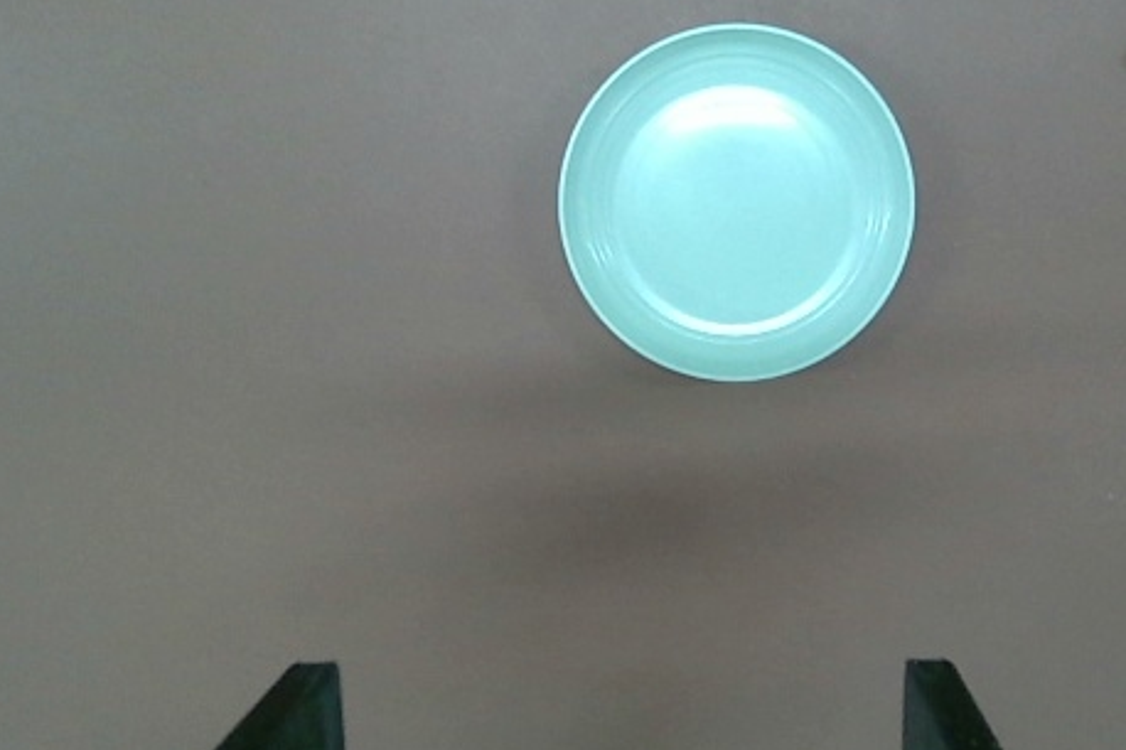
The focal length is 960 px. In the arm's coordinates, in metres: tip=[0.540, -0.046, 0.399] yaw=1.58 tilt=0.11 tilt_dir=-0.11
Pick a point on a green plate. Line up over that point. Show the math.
Green plate: at (741, 200)
Going straight down, the gripper lands at: (677, 292)
Gap right in the picture ≈ 0.037 m
Gap up in the picture ≈ 0.052 m
Picture right, in the arm's axes = (cos(yaw), sin(yaw)) = (cos(1.58), sin(1.58)) = (-0.009, 1.000)
Picture up, in the arm's axes = (-sin(yaw), cos(yaw)) = (-1.000, -0.009)
Move = gap right × picture right + gap up × picture up = 0.037 × (-0.009, 1.000) + 0.052 × (-1.000, -0.009) = (-0.052, 0.037) m
Target = tip + move = (0.540, -0.046) + (-0.052, 0.037) = (0.488, -0.009) m
Length of the move = √((-0.052)² + 0.037²) = 0.064 m
Lined up before moving (within 0.02 m)? 0.064 ≥ 0.02, so no
